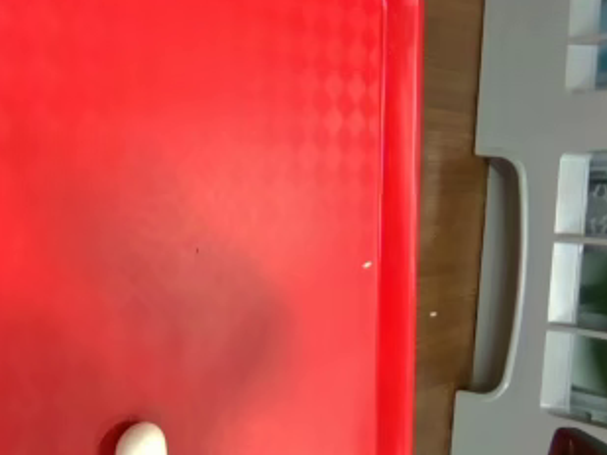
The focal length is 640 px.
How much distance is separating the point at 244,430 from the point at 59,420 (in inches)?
3.62

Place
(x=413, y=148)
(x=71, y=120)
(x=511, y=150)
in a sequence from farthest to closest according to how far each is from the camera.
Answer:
1. (x=511, y=150)
2. (x=413, y=148)
3. (x=71, y=120)

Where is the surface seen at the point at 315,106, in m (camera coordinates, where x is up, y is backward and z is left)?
(0.058, -0.309, -0.005)

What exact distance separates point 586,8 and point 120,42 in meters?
0.280

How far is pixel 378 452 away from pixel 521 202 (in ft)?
0.561

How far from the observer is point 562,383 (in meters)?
0.387

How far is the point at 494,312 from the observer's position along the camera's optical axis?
1.386ft

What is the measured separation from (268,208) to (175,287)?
6.0 centimetres

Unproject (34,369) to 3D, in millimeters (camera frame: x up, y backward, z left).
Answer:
(-50, -215, 94)

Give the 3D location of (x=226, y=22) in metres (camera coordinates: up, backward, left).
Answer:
(0.087, -0.268, 0.033)

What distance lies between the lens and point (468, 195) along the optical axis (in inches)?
16.59

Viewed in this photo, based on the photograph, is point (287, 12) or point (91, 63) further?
point (287, 12)

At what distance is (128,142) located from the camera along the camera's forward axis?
0.237 m

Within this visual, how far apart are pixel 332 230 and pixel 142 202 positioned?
112 millimetres

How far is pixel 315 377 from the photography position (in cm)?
32.0

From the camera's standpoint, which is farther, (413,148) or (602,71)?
(602,71)

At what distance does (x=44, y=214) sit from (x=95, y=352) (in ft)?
0.182

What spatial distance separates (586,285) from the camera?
386 mm

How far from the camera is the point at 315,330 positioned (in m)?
0.318

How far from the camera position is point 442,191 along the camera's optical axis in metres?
0.400

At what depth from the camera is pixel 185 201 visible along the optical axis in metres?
0.258

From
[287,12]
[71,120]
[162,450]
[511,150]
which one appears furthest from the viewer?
[511,150]

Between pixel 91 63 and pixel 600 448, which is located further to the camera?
pixel 91 63
